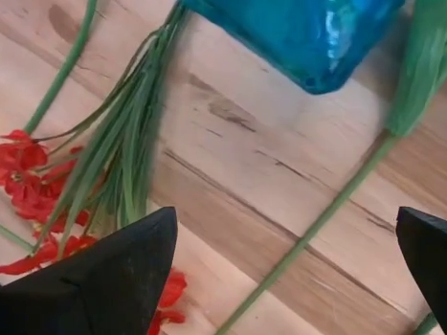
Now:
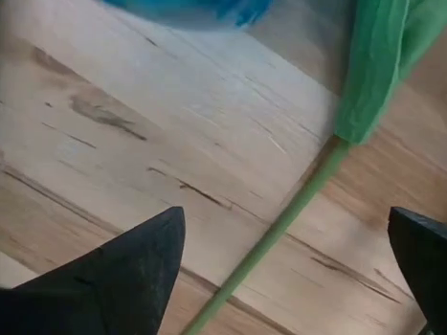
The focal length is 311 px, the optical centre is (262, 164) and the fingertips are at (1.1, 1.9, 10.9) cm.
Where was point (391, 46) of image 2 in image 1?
[430, 70]
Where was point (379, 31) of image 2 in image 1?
[423, 61]
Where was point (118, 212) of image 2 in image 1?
[232, 179]
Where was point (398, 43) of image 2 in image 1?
[436, 68]
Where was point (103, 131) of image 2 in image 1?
[228, 126]
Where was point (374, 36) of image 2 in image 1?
[419, 65]
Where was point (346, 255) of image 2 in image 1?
[393, 217]
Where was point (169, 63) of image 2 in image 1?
[275, 83]
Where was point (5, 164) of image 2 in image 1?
[166, 147]
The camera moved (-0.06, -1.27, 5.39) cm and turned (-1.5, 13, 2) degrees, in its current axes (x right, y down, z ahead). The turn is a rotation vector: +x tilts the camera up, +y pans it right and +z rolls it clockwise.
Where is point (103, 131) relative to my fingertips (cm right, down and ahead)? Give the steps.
Match in image 1: (228, 126)
Lens distortion: small
Without the rotation = (228, 126) rotated by (1.5, -13, -2) degrees = (152, 118)
Parallax in x = 152 - 103 = 49 px
Pixels from centre = 152 - 262 = -110 px
Depth = (focal length * move right - pixels from centre * move ahead) / parallax = (311 * (-0.06) - (-110) * 5.39) / 49 = (-18.66 - (-592.9)) / 49 = 574.24 / 49 = 11.7 cm
Right of the camera = (x - centre x) * depth / focal length = (103 - 262) * 11.7 / 311 = -6.0 cm
Down from the camera = (y - centre y) * depth / focal length = (131 - 164) * 11.7 / 311 = -1.2 cm
From the fingertips = (right, down, depth) - fingertips = (-6.0, -1.2, 11.7) - (1.1, 1.9, 10.9) = (-7.1, -3.1, 0.8) cm
Between the fingers? no
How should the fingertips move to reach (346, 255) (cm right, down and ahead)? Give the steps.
Match in image 1: (393, 217)
Lens distortion: small
Without the rotation = (393, 217) rotated by (1.5, -13, -2) degrees = (317, 202)
Parallax in y = 202 - 255 = -53 px
Pixels from centre = 202 - 164 = 38 px
Depth = (focal length * move down - pixels from centre * move ahead) / parallax = (311 * (-1.27) - 38 * 5.39) / (-53) = (-394.97 - 204.82) / (-53) = -599.79 / (-53) = 11.3 cm
Right of the camera = (x - centre x) * depth / focal length = (346 - 262) * 11.3 / 311 = 3.1 cm
Down from the camera = (y - centre y) * depth / focal length = (255 - 164) * 11.3 / 311 = 3.3 cm
From the fingertips = (right, down, depth) - fingertips = (3.1, 3.3, 11.3) - (1.1, 1.9, 10.9) = (2.0, 1.4, 0.4) cm
Between the fingers? maybe
